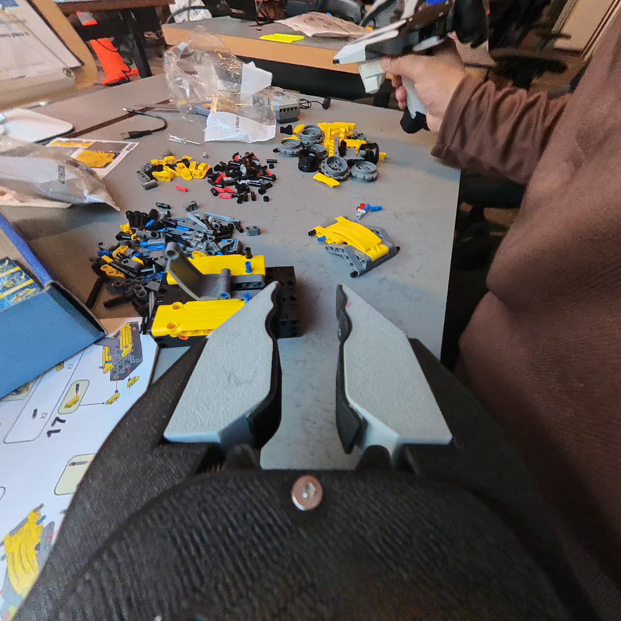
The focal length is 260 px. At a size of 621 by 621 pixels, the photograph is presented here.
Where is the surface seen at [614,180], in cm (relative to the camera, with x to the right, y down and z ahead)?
(14.5, -6.2, 12.4)

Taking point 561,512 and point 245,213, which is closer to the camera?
point 561,512

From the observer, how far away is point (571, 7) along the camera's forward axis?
16.037 feet

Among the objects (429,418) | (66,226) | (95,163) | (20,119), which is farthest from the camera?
(20,119)

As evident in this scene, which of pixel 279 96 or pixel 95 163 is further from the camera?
pixel 279 96

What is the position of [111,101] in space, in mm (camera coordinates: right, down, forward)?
(-402, -423, 526)

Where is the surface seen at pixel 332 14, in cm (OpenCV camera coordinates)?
(5.9, -81.8, 71.9)

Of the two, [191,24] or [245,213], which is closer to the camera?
[245,213]

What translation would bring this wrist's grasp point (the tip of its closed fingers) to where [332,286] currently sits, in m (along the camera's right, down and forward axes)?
(0.021, -0.008, 0.090)

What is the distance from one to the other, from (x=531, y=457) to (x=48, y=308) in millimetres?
289

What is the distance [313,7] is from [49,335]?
3.343ft

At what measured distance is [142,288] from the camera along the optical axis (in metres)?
0.219

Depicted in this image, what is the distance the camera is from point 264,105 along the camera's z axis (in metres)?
0.461

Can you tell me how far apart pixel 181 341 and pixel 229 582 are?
0.172 m

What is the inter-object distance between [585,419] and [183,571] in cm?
16.3

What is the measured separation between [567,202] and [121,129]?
60.6 cm

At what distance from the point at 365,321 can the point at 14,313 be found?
190 mm

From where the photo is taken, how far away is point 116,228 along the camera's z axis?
0.913 feet

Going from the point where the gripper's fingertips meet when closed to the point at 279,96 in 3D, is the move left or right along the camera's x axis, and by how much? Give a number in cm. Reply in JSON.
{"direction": "left", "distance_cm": 5.7}

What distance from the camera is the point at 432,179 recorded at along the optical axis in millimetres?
381

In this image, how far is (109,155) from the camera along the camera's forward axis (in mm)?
382

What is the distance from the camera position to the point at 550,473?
5.23 inches

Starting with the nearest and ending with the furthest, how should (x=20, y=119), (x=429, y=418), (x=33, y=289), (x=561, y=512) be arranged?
1. (x=429, y=418)
2. (x=561, y=512)
3. (x=33, y=289)
4. (x=20, y=119)

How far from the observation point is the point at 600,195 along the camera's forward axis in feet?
0.412

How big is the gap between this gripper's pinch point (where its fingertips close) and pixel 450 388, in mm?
95

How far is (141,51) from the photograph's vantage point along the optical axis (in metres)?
1.675

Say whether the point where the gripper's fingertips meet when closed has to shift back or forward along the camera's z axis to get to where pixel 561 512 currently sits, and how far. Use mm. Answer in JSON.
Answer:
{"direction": "back", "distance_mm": 25}
